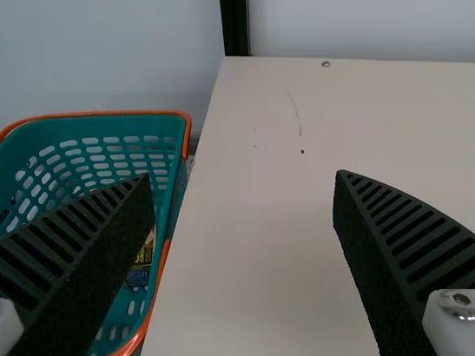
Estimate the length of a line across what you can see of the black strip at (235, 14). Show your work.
Real span ≈ 4.0 cm
Edge pixels: (221, 15), (247, 14)
Span in pixels = √((247 - 221)² + (15 - 14)²) = 26 px
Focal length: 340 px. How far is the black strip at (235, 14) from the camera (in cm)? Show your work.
Depth = focal length × real span / span in pixels = 340 × 4.0 / 26 = 52.3 cm
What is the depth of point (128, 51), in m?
0.610
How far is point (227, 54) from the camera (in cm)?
55.9
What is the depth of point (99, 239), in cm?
9.5
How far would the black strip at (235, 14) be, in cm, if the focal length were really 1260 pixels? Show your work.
Depth = focal length × real span / span in pixels = 1260 × 4.0 / 26 = 193.8 cm
